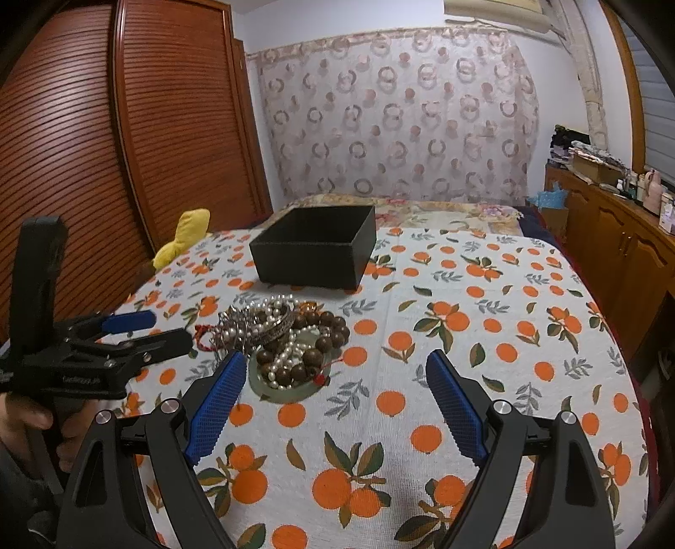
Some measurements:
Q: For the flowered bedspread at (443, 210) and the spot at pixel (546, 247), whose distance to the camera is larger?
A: the flowered bedspread at (443, 210)
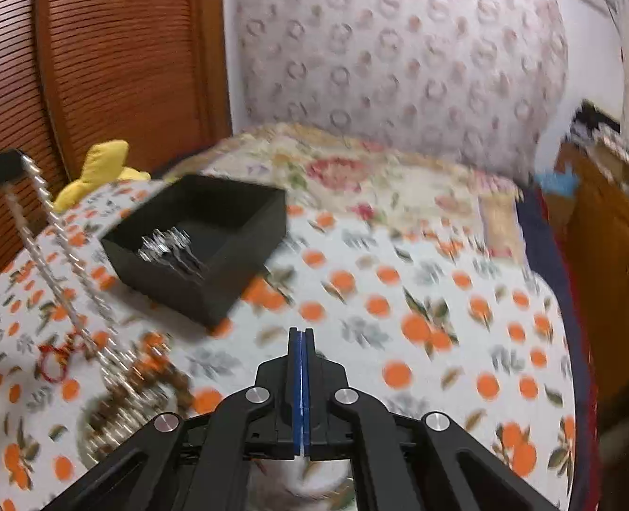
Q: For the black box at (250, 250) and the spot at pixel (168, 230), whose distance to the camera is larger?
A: the spot at pixel (168, 230)
